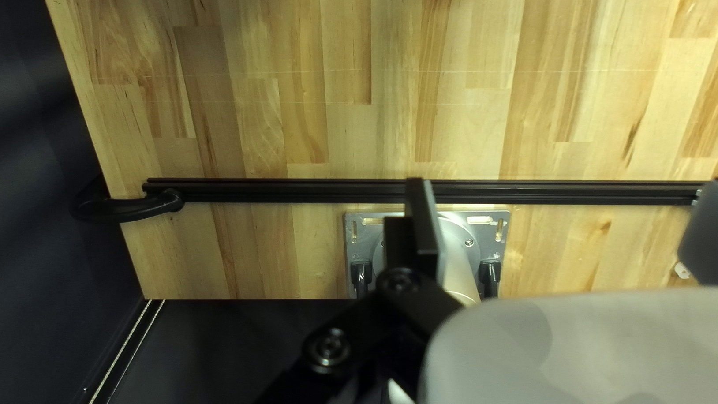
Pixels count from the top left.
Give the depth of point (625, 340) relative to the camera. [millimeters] Approximately 69 millimeters.
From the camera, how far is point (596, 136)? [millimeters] It's roughly 479 millimeters from the lens.
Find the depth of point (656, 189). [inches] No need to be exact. Close to 20 inches.
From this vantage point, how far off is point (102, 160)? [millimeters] 509 millimeters from the camera.
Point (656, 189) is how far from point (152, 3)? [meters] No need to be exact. The distance is about 0.54 meters.
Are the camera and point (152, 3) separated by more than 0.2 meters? yes
